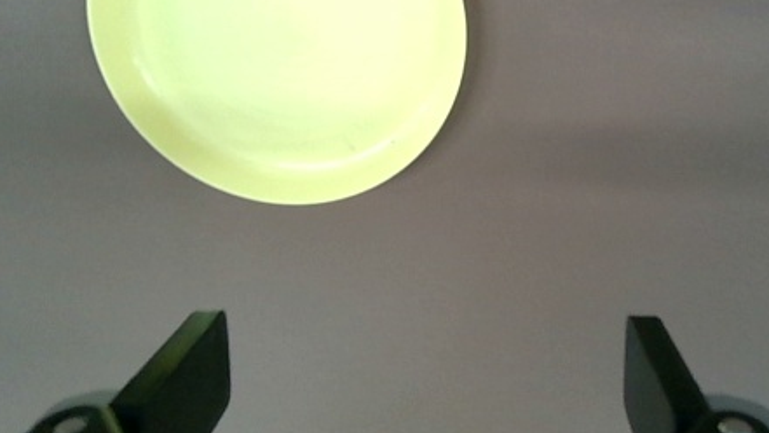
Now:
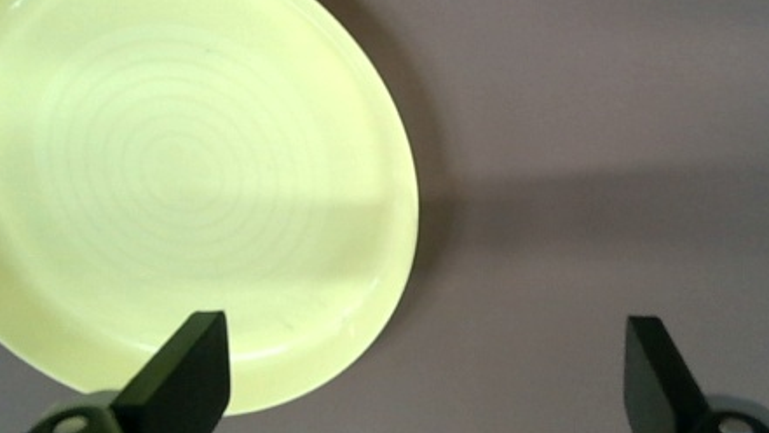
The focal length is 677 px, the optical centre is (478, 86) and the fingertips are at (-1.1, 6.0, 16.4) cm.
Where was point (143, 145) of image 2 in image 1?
out of view
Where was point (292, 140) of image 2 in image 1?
[376, 10]
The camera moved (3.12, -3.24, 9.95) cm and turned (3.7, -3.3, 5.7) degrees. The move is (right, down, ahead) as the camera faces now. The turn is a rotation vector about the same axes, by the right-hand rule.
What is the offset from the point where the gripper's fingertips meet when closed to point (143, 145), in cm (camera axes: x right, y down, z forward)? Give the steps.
Match in image 1: out of view, so can't triangulate
Depth ~ 24.4 cm
Right of the camera = (x - centre x) * depth / focal length = (143 - 478) * 24.4 / 677 = -12.1 cm
Down from the camera = (y - centre y) * depth / focal length = (145 - 86) * 24.4 / 677 = 2.1 cm
Offset = (right, down, depth) - fingertips = (-12.1, 2.1, 24.4) - (-1.1, 6.0, 16.4) = (-11.0, -3.9, 8.0) cm
Would the fingertips close on that exact spot? no
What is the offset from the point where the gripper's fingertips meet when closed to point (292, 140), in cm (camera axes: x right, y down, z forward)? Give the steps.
Match in image 1: (376, 10)
Lens distortion: small
With the camera's turn undone = (376, 10) rotated by (-3.7, 3.3, -5.7) degrees = (411, 63)
Shift in x = 411 - 292 = 119 px
Pixels from centre = 411 - 478 = -67 px
Depth = (focal length * move right - pixels from centre * move ahead) / shift = (677 * 3.12 - (-67) * 9.95) / 119 = (2112.24 - (-666.65)) / 119 = 2778.89 / 119 = 23.4 cm
Right of the camera = (x - centre x) * depth / focal length = (292 - 478) * 23.4 / 677 = -6.4 cm
Down from the camera = (y - centre y) * depth / focal length = (140 - 86) * 23.4 / 677 = 1.9 cm
Offset = (right, down, depth) - fingertips = (-6.4, 1.9, 23.4) - (-1.1, 6.0, 16.4) = (-5.3, -4.1, 7.0) cm
Would the fingertips close on that exact spot? no
